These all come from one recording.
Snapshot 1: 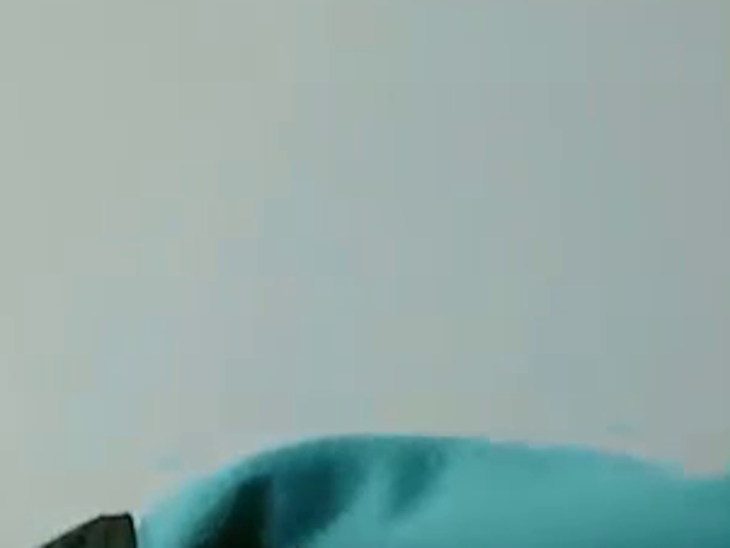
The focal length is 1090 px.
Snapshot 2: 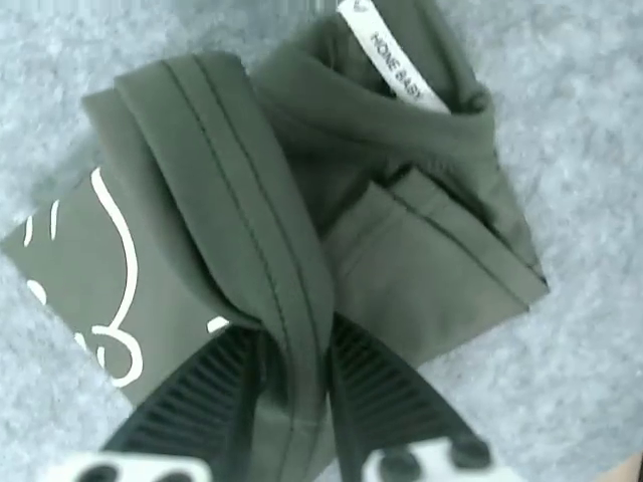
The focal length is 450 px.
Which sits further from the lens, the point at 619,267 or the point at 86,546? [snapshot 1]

I think the point at 619,267.

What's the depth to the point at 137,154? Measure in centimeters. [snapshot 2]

The depth is 11.2 centimetres.

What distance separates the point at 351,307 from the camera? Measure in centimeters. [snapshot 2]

Approximately 17.4 centimetres.

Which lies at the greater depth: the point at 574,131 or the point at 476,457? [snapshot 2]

The more distant is the point at 574,131.

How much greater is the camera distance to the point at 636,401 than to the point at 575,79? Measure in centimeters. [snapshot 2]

Roughly 4.1 centimetres farther from the camera.

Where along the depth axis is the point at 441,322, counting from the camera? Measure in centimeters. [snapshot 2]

Approximately 17.7 centimetres.

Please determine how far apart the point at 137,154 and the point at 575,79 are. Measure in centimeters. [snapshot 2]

About 16.0 centimetres.

